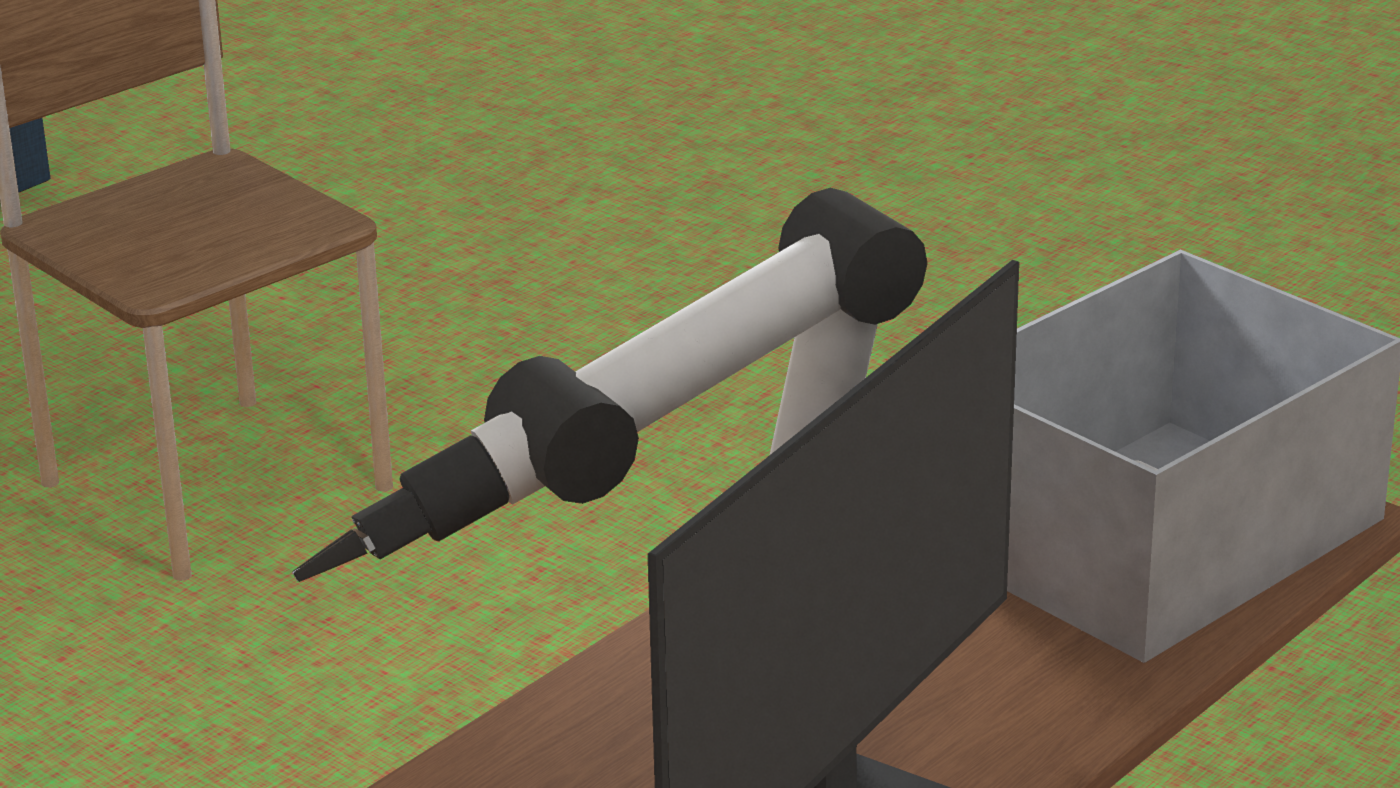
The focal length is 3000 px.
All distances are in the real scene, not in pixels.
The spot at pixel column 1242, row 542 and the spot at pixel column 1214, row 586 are 0.2 ft apart.
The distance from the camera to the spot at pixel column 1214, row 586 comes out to 10.0 ft.
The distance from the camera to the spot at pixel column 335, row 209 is 15.0 ft.
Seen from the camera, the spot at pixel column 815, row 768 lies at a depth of 8.8 ft.
